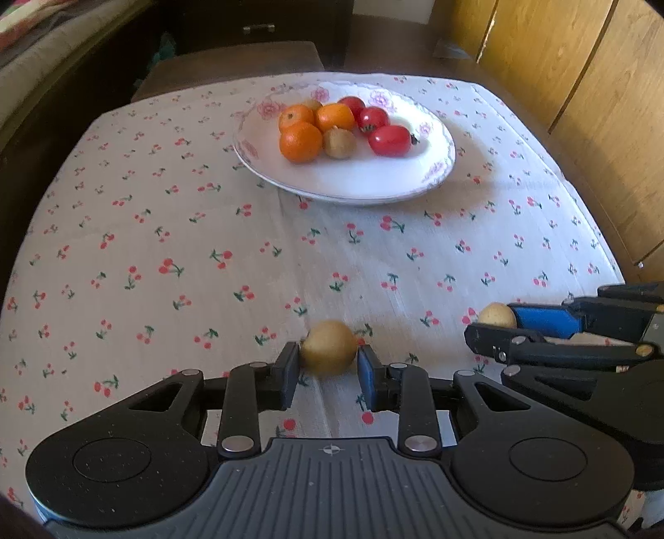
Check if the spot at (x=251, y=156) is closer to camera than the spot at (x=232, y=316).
Nope
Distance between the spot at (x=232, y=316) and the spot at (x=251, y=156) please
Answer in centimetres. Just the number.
12.2
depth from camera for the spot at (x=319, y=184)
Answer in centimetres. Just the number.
23.1
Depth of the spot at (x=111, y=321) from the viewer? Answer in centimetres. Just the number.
16.8
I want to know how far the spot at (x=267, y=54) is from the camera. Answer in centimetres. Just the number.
37.8
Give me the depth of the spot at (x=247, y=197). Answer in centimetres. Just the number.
22.8
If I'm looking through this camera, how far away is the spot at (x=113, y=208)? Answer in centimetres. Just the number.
21.2
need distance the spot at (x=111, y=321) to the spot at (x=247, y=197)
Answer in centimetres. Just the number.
13.6
